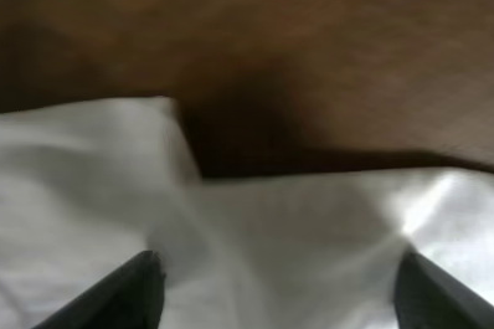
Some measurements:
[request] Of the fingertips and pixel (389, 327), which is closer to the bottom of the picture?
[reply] Pixel (389, 327) is nearer the bottom of the picture than the fingertips.
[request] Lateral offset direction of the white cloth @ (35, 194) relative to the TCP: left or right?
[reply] The white cloth? left.
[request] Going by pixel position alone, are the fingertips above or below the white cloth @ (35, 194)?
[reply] In the image, the fingertips are below the white cloth @ (35, 194).
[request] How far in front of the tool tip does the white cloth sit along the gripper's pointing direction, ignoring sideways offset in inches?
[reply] 0.5in.
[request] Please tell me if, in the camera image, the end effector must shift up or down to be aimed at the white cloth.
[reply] Shift up, then it points at the white cloth.
